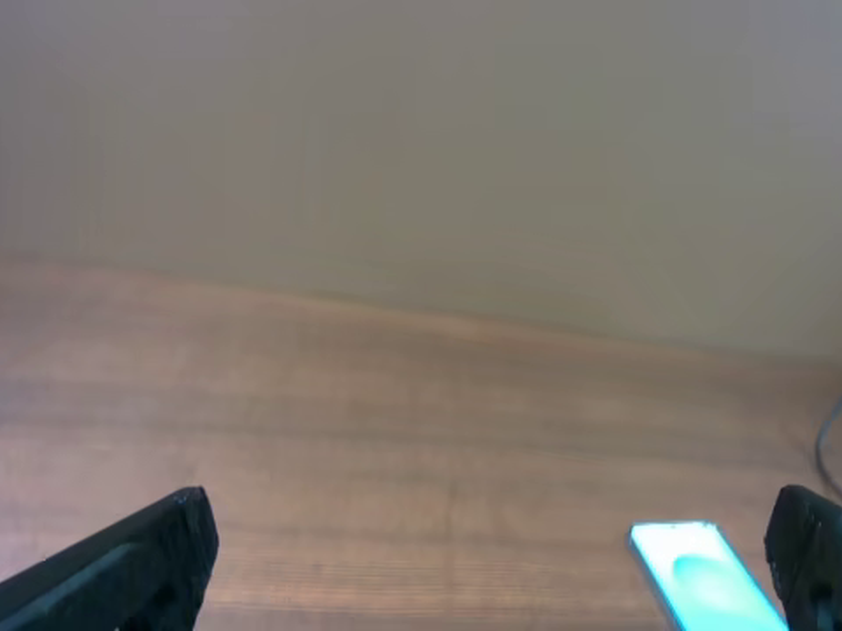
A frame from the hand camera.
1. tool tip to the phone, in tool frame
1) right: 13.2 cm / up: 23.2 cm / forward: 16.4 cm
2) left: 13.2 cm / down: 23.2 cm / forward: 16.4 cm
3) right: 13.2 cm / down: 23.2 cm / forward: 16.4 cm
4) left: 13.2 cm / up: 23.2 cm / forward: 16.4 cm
3)
